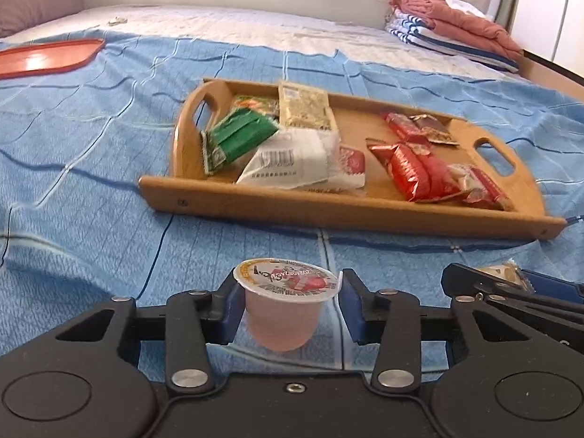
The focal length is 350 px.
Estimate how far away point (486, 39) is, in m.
1.242
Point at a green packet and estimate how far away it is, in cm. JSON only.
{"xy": [236, 140], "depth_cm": 27.5}
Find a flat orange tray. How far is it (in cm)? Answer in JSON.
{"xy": [24, 62], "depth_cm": 51.9}
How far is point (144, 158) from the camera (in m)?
0.284
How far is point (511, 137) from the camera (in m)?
0.510
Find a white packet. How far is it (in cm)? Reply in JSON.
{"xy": [293, 163], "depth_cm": 25.3}
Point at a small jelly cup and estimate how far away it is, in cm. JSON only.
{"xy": [286, 307], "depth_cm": 12.8}
